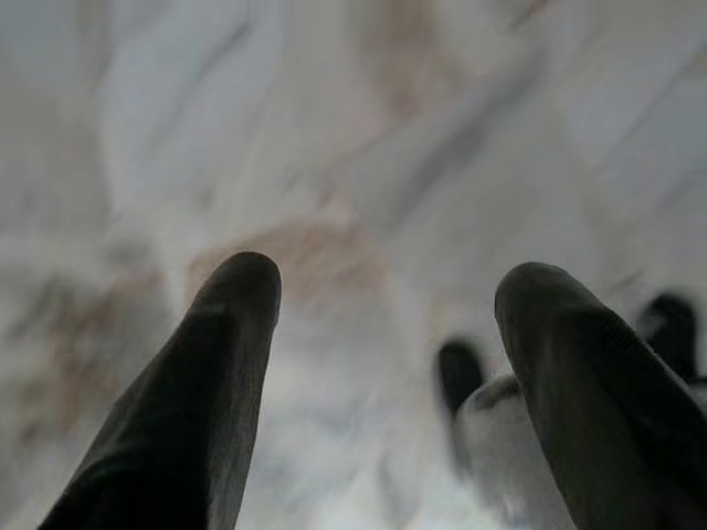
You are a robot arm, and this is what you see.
The camera is separated from the surface at (x=270, y=495) by 62.5cm.
The camera is separated from the surface at (x=333, y=466) by 61.8cm.
The camera is separated from the surface at (x=93, y=74) by 84.6cm.
The camera is separated from the surface at (x=108, y=103) by 83.3cm.
